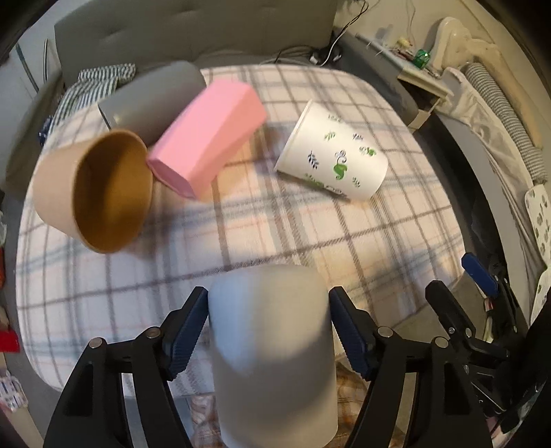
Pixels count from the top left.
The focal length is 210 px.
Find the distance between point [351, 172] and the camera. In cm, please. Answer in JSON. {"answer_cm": 15}
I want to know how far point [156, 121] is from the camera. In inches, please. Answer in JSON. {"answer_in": 6}
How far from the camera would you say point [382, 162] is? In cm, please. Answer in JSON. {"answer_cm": 14}
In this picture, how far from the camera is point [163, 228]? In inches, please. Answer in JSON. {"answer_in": 6}
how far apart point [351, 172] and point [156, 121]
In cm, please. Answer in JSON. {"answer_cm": 17}
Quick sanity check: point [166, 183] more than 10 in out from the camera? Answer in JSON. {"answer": false}
